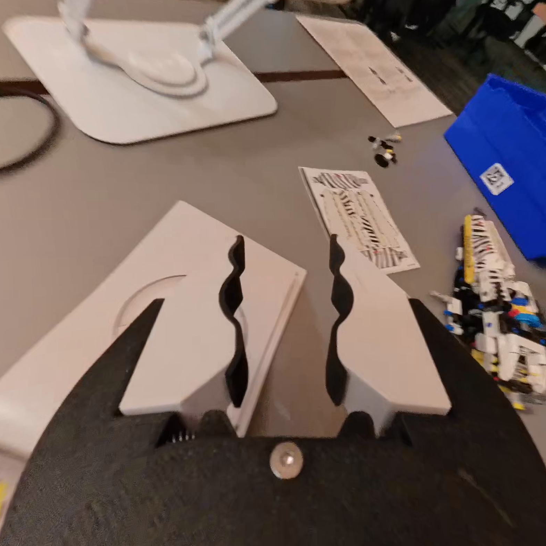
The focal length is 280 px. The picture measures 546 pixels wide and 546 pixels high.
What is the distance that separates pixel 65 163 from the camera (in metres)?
0.232

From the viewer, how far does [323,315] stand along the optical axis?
0.242 m

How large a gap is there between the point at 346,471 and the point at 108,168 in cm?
27.2

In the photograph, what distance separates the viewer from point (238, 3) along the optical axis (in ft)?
0.926

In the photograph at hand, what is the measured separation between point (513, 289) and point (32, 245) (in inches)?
15.40

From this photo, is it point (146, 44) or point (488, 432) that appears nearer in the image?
point (488, 432)

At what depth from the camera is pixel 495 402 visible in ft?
0.198

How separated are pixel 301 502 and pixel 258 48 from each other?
51.6 cm

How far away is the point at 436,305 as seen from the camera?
0.950 ft

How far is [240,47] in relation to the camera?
0.393m

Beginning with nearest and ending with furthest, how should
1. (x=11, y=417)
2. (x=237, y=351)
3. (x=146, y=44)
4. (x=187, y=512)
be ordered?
1. (x=187, y=512)
2. (x=237, y=351)
3. (x=11, y=417)
4. (x=146, y=44)

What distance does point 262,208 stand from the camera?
0.275 metres

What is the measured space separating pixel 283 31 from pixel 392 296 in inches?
21.64

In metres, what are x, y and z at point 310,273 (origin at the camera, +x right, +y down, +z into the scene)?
(0.038, 0.000, 0.259)

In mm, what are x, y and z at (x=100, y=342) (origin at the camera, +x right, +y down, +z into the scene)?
(-102, 42, 176)

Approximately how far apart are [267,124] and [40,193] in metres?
0.236

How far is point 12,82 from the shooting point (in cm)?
25.2

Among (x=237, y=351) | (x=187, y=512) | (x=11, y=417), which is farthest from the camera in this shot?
(x=11, y=417)

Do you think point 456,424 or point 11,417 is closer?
point 456,424

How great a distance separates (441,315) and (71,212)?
0.346 metres

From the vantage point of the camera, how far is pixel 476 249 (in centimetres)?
29.4

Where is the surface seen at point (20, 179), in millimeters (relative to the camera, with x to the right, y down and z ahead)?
(-180, -68, 216)
